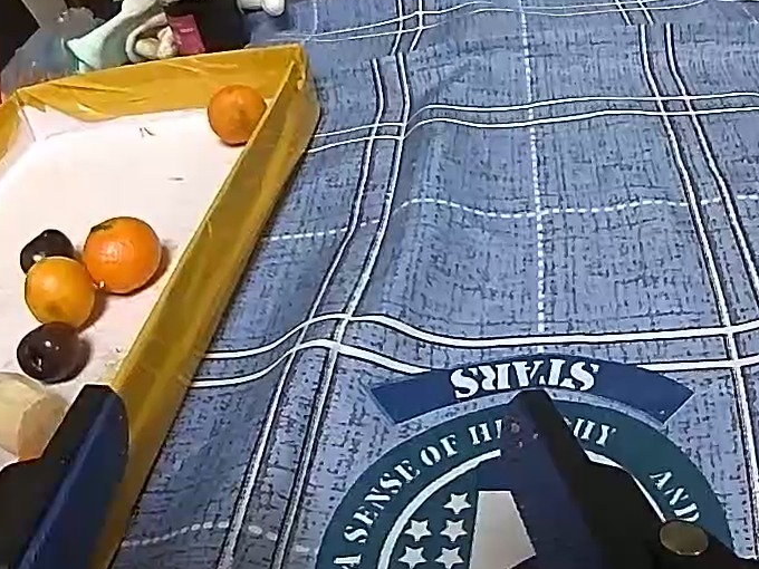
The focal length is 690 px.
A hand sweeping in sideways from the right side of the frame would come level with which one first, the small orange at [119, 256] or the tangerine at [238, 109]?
the tangerine
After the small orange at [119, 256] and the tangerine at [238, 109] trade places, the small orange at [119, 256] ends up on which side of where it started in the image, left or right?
right
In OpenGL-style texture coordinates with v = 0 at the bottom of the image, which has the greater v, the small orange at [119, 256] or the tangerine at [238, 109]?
the tangerine
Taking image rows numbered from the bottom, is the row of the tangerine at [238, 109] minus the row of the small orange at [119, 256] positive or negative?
positive
